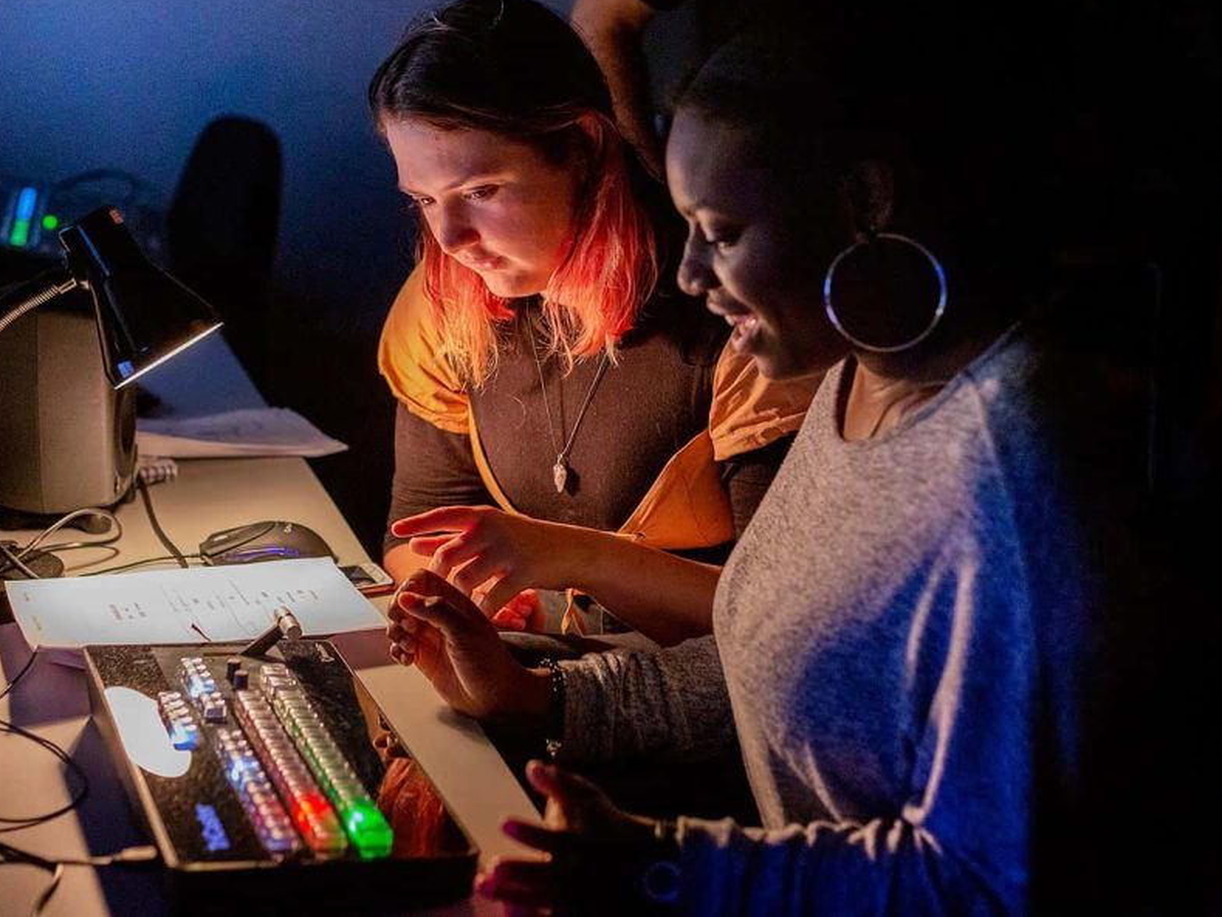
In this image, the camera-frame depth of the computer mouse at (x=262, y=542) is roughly 2.1 meters.
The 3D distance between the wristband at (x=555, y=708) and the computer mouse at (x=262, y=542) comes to 0.4 meters.
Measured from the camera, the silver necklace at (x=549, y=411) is 2.2 meters away.
